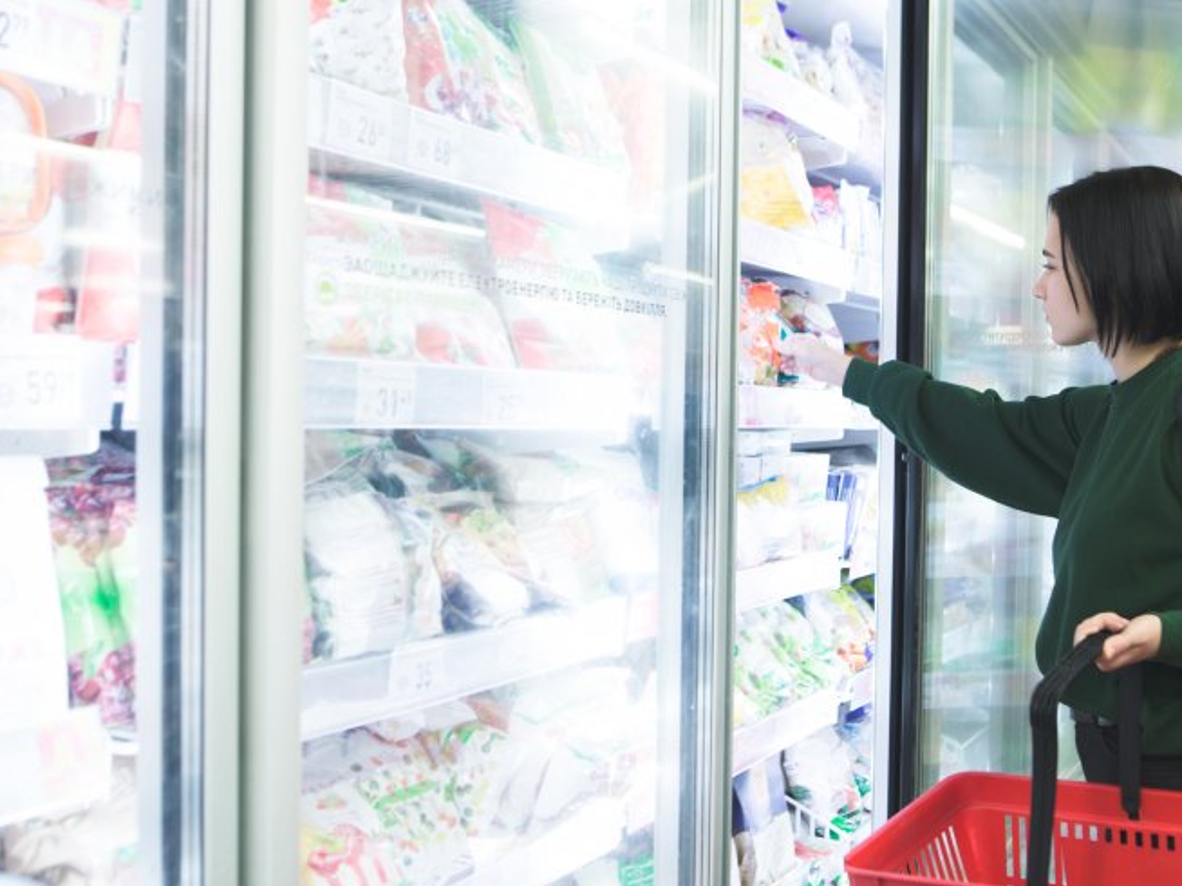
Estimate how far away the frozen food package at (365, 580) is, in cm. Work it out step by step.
Edges: (361, 477), (361, 656)
Real span ≈ 21.6 cm
Span in pixels = 656 − 477 = 179 px
Focal length ≈ 1180 px
Depth = focal length × real span ÷ span in pixels = 1180 × 21.6 ÷ 179 = 142.4 cm
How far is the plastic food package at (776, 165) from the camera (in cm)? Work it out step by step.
Edges: (771, 118), (776, 228)
Real span ≈ 21.5 cm
Span in pixels = √((776 − 771)² + (228 − 118)²) = 110 px
Depth = focal length × real span ÷ span in pixels = 1180 × 21.5 ÷ 110 = 230.6 cm
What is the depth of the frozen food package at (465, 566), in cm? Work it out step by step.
Edges: (424, 500), (458, 633)
Real span ≈ 18.7 cm
Span in pixels = √((458 − 424)² + (633 − 500)²) = 137 px
Depth = focal length × real span ÷ span in pixels = 1180 × 18.7 ÷ 137 = 161.1 cm
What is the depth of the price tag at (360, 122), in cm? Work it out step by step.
Edges: (358, 88), (358, 160)
Real span ≈ 7.6 cm
Span in pixels = 160 − 88 = 72 px
Depth = focal length × real span ÷ span in pixels = 1180 × 7.6 ÷ 72 = 124.6 cm
